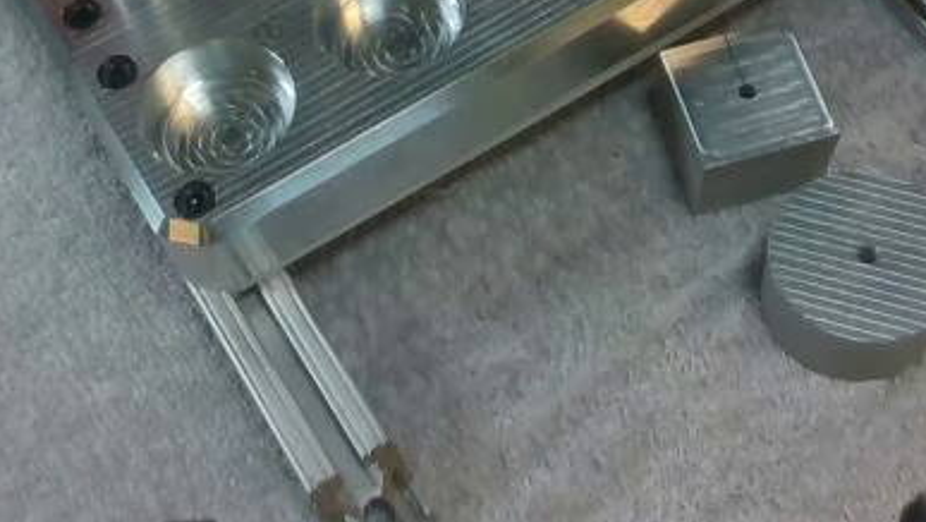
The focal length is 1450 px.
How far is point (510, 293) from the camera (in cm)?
40.8
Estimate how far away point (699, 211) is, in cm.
41.4
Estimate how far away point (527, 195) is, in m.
0.423
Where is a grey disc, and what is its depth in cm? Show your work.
Pixel: (864, 259)
Edges: (825, 374), (890, 181)
Apparent size = sqrt((890 - 825)**2 + (374 - 181)**2) = 204 px
Real size ~ 5.4 cm
Distance from the camera = focal length * real size / apparent size = 1450 * 5.4 / 204 = 38.4 cm
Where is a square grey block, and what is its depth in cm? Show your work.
Pixel: (752, 130)
Edges: (728, 38), (768, 196)
Apparent size = sqrt((768 - 728)**2 + (196 - 38)**2) = 163 px
Real size ~ 4.6 cm
Distance from the camera = focal length * real size / apparent size = 1450 * 4.6 / 163 = 40.9 cm
